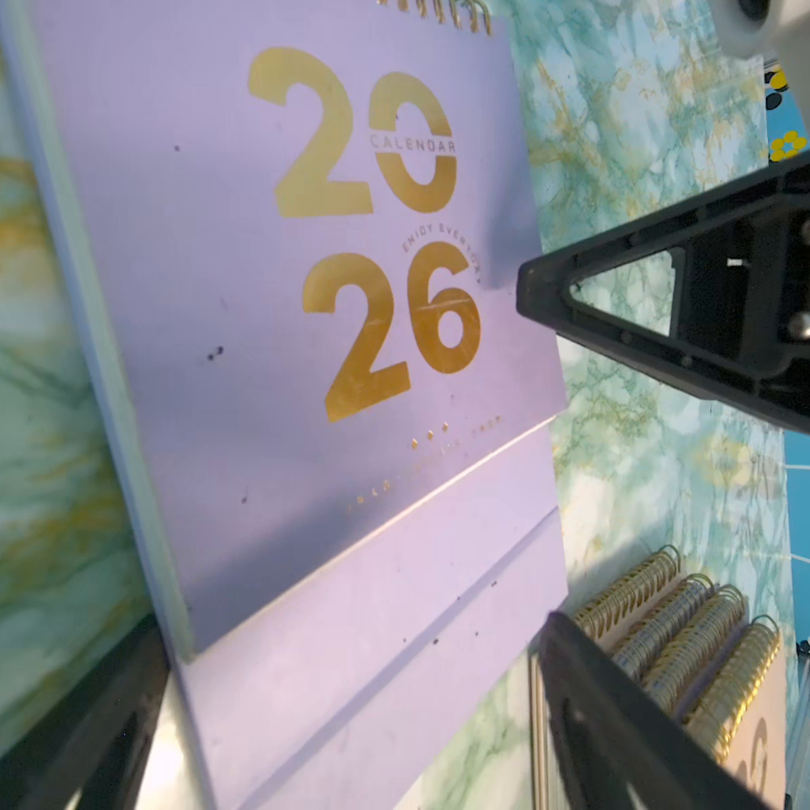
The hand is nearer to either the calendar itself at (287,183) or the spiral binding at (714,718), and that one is the calendar itself.
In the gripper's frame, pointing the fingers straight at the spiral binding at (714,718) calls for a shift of 5.7 inches to the right and 4.2 inches down.
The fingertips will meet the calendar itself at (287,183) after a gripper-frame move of 0.6 inches to the left, 3.1 inches up and 2.1 inches forward.
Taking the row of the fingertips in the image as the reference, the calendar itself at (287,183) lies above it.
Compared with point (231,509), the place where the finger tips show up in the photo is lower.
